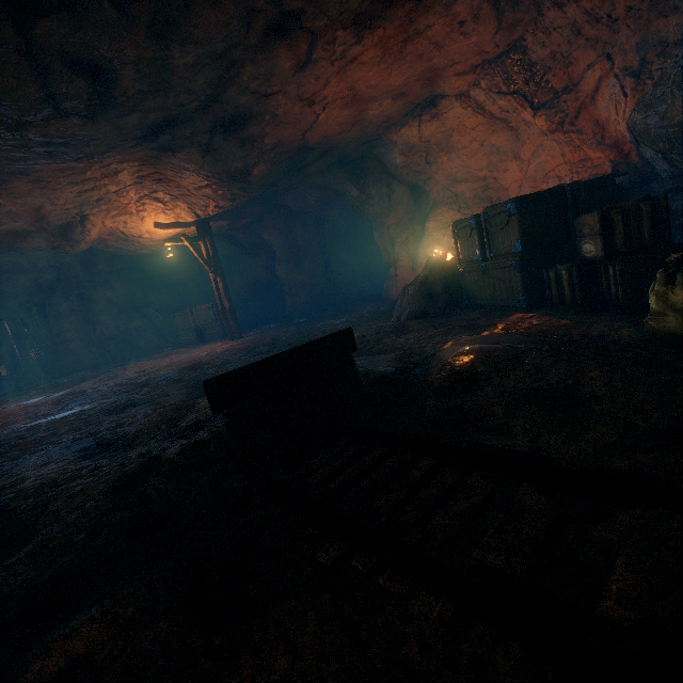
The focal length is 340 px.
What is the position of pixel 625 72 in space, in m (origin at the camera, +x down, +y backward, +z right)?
(-4.63, -5.86, 4.88)

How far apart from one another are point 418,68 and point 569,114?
10.8 feet

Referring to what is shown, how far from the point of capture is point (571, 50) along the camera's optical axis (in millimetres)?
6344

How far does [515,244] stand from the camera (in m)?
5.48

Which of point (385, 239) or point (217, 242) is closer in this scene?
point (385, 239)

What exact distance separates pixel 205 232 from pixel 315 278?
229 inches

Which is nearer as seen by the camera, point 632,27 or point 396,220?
point 632,27

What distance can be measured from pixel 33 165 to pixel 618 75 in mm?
11991

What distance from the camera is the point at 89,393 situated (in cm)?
865

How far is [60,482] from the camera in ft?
9.25

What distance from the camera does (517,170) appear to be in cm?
923

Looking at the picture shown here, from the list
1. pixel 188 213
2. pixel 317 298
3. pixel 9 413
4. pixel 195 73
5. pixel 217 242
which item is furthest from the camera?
pixel 217 242

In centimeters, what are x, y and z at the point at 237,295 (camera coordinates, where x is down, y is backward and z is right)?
(-266, -1955, -596)

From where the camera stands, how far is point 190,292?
65.9ft

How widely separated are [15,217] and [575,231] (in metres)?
13.6

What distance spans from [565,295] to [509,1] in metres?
4.99

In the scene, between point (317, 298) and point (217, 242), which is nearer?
point (317, 298)

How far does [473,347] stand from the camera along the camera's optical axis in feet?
12.4

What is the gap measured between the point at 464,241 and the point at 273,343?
598 cm

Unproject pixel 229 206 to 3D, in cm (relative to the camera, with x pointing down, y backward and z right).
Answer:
(-488, -1234, -403)

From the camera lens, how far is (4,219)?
378 inches

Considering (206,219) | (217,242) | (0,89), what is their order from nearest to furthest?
(0,89), (206,219), (217,242)

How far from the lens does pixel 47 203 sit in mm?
9570
